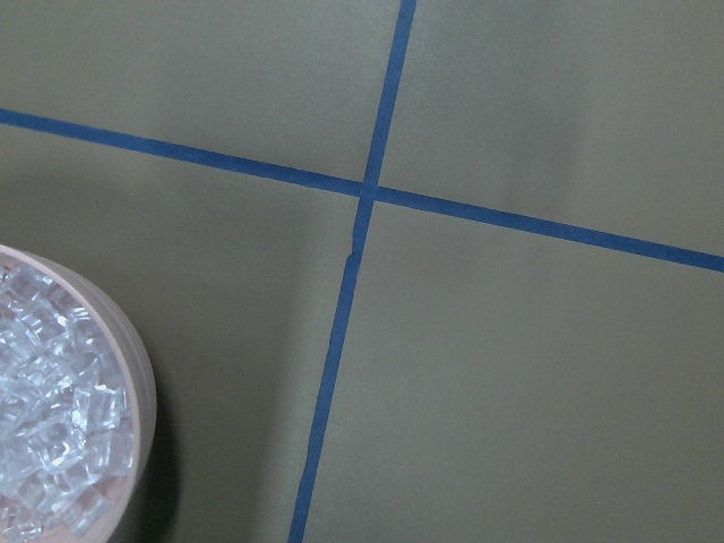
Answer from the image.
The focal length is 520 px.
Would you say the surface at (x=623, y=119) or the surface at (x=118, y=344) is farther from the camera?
The surface at (x=623, y=119) is the farther one.
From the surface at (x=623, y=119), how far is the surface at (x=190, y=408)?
About 35.5 cm, straight-line.
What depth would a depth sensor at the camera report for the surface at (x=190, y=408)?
I'd estimate 36.4 cm.
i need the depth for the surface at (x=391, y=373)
Roughly 36.1 cm.
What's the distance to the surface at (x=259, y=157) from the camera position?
Depth: 35.5 cm.
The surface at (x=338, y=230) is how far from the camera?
The camera is 35.6 cm from the surface at (x=338, y=230).
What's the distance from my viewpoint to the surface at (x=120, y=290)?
It's 36.0 cm away.
